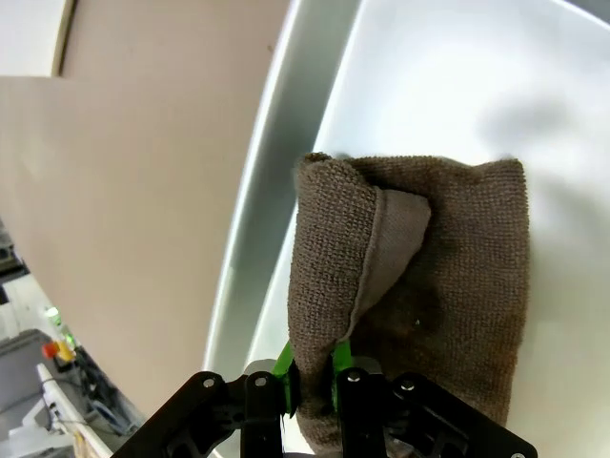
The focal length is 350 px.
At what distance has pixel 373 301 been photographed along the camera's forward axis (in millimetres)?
122

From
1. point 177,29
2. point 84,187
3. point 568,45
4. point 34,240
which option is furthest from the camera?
point 34,240

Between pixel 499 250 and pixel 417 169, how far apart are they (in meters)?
0.044

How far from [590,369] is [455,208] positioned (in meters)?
0.104

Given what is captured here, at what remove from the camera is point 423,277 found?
0.438ft

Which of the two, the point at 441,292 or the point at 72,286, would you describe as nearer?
the point at 441,292

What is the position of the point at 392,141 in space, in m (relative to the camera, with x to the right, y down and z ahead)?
(0.036, -0.039, 0.136)

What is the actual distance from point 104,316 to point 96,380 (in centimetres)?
55.5

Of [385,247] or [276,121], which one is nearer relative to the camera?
[385,247]

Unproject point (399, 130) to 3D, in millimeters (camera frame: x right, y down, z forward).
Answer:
(38, -43, 134)

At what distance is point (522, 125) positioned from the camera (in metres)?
0.110

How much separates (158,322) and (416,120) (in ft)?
0.781

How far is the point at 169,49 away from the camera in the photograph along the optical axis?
18.7 centimetres

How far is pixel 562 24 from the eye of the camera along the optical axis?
0.088 meters

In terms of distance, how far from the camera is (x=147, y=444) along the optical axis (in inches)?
2.90

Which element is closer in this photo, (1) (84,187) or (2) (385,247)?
(2) (385,247)

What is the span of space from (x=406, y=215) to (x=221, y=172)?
11.2 cm

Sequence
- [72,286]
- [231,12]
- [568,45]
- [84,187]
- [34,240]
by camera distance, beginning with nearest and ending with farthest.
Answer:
[568,45]
[231,12]
[84,187]
[72,286]
[34,240]

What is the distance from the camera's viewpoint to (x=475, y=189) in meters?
0.116

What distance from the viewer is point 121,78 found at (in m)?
0.217

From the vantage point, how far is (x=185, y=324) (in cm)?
24.1

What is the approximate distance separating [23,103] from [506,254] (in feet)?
1.839

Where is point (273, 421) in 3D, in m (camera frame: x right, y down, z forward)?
(-0.009, 0.051, 0.087)
